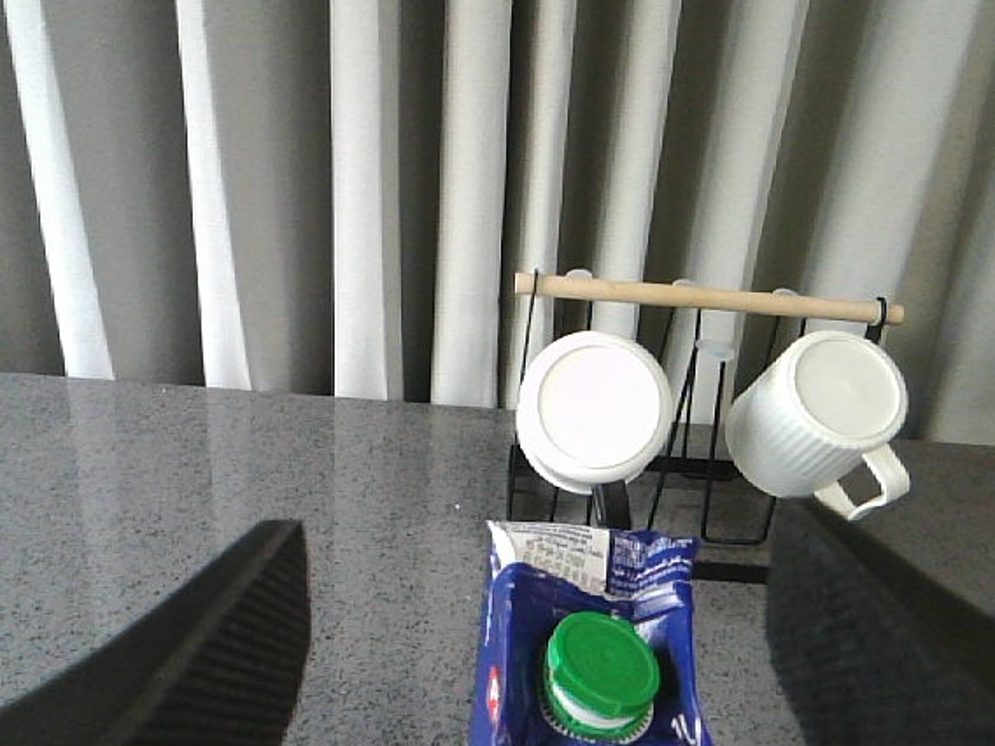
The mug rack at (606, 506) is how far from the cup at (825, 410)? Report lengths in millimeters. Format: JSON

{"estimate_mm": 135}

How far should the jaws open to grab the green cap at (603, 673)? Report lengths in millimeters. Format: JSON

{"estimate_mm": 29}

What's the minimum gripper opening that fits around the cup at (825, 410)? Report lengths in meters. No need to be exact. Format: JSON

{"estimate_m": 0.10}

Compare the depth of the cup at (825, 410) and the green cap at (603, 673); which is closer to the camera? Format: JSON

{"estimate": "green cap"}

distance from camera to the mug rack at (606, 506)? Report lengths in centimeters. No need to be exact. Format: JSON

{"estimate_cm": 49}

